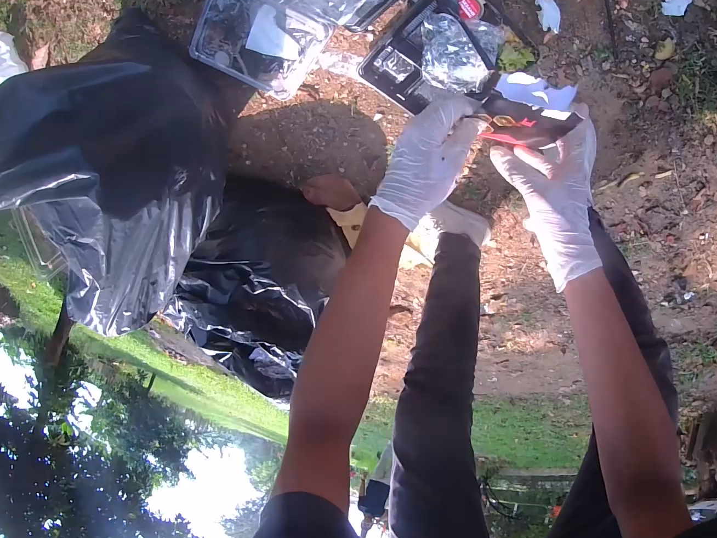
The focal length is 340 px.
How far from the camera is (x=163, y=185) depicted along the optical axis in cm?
39.0

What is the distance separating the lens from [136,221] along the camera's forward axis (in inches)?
14.65

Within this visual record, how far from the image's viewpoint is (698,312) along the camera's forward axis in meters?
0.69

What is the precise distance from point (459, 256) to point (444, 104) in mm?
436

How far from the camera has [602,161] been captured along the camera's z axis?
1.742 ft

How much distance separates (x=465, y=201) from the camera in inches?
30.00

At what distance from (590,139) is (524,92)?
14.82 inches

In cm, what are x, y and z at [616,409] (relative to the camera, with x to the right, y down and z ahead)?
(23.2, 12.5, 22.0)

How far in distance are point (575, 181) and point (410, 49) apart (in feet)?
1.22

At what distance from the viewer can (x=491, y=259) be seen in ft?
2.97

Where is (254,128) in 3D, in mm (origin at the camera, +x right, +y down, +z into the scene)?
(-259, -343, 744)

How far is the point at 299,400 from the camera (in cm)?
31.9

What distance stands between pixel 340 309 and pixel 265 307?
461 mm

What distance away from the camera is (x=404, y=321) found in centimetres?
132.2

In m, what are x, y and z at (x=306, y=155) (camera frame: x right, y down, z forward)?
(-0.132, -0.277, 0.789)

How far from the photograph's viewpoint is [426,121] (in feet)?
0.97
